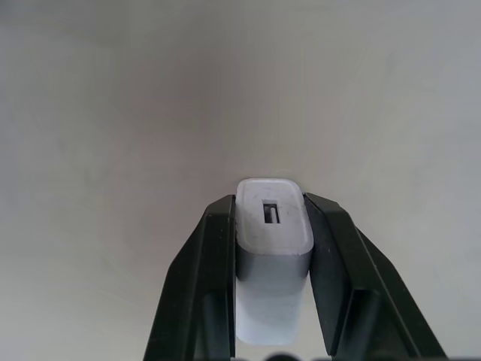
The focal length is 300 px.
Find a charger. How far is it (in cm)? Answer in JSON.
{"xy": [273, 256], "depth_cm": 7.8}
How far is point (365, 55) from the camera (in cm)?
8.3
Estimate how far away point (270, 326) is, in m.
0.097
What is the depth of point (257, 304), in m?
0.090
